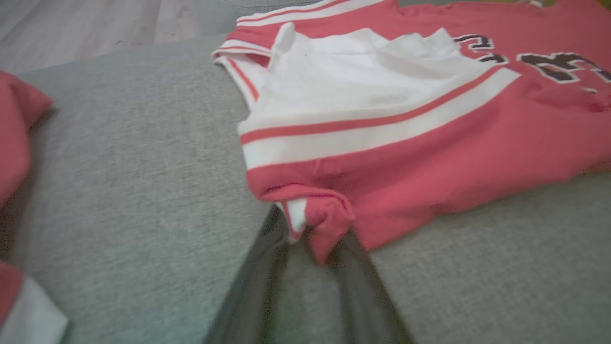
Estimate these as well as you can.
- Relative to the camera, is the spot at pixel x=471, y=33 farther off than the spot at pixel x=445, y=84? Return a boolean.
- True
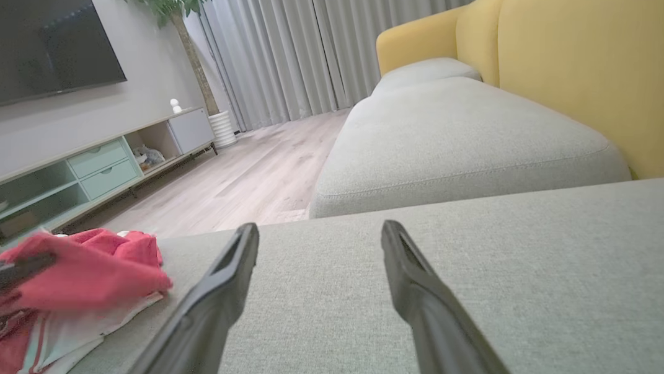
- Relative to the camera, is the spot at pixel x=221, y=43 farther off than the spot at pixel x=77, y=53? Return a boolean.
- True
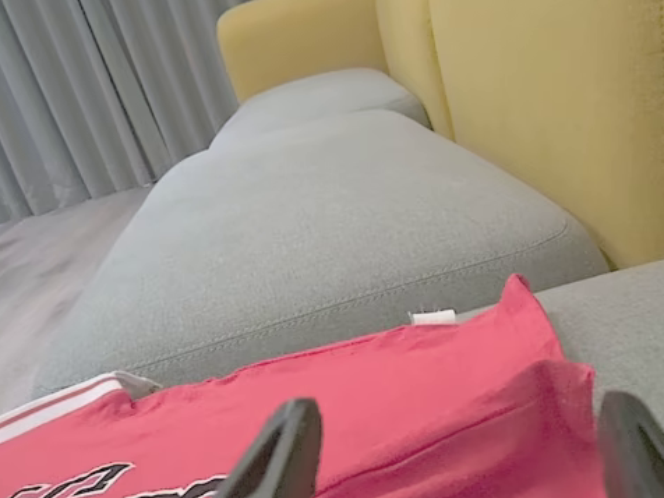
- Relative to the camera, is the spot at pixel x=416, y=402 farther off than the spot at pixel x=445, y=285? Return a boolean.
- False
